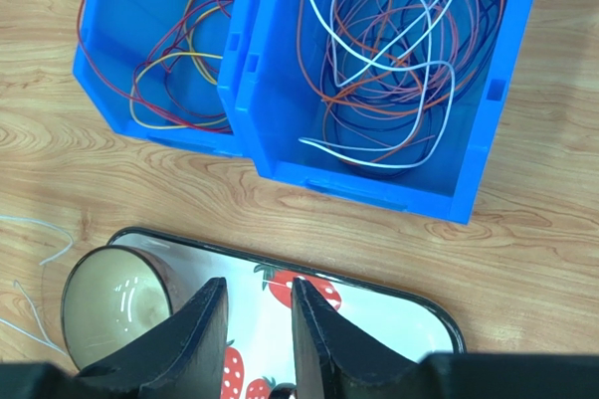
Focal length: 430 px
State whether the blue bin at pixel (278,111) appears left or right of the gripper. Right
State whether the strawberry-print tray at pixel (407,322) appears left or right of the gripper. Right
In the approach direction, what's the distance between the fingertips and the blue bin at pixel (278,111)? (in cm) Approximately 18.0 cm
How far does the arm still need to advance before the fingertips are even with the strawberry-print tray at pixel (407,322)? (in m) Approximately 0.075 m
